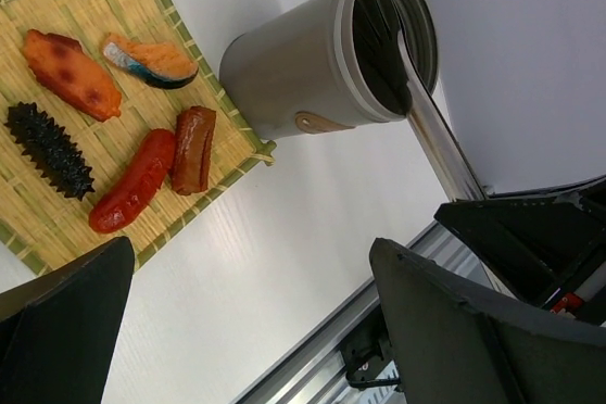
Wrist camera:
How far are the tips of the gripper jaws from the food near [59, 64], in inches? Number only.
8.6
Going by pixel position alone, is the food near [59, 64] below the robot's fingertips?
no
